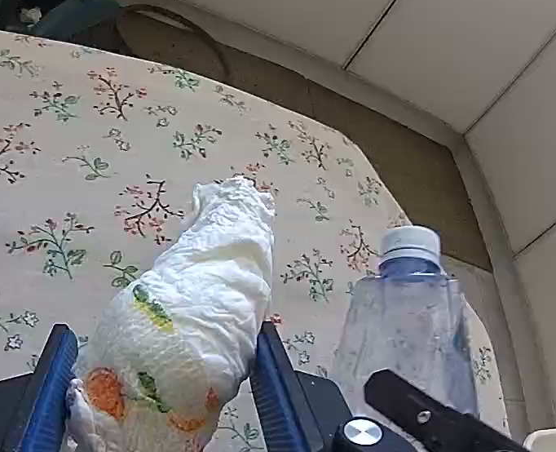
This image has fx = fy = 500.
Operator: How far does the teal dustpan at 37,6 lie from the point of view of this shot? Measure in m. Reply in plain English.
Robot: Looks like 0.703 meters.
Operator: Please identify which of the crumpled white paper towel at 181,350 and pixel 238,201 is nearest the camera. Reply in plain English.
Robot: The crumpled white paper towel at 181,350 is closer.
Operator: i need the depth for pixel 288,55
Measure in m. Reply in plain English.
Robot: It's 1.088 meters away.
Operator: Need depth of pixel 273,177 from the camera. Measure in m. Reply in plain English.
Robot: The camera is 0.448 meters from pixel 273,177.
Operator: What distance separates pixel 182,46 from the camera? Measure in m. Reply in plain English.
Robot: Looks like 0.972 meters.
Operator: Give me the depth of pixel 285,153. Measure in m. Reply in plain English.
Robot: 0.476 meters, roughly.
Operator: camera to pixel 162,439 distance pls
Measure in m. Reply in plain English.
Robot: Around 0.094 meters.
